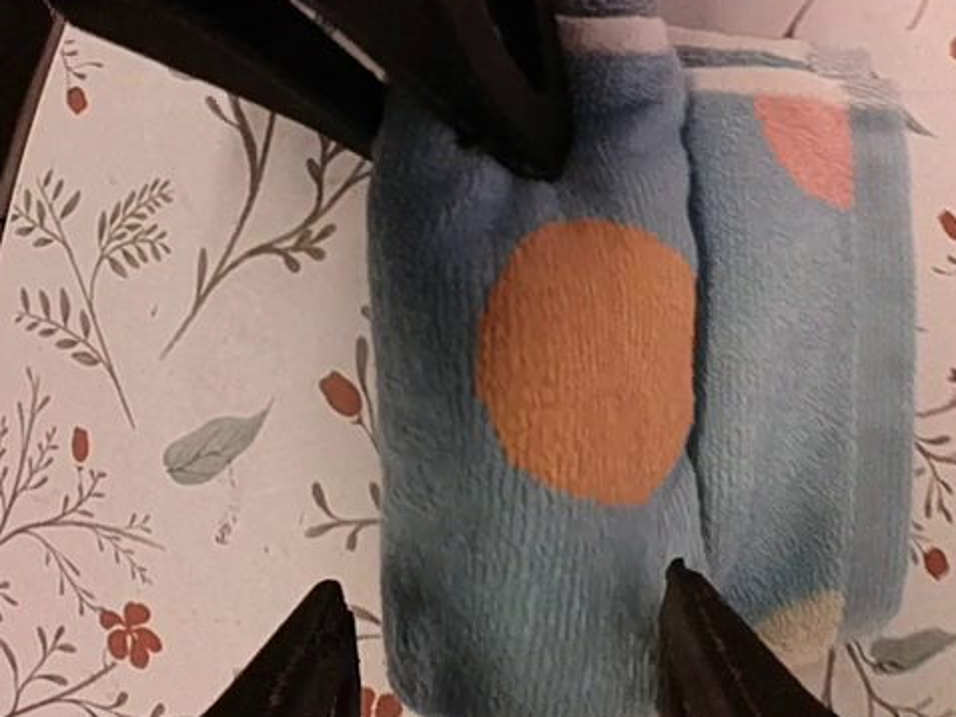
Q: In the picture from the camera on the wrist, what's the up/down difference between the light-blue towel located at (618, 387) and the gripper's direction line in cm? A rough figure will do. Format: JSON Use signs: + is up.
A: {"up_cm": 3}
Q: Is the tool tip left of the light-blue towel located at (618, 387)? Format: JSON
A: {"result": true}
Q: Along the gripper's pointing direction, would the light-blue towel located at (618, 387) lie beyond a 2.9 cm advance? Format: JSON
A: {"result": false}
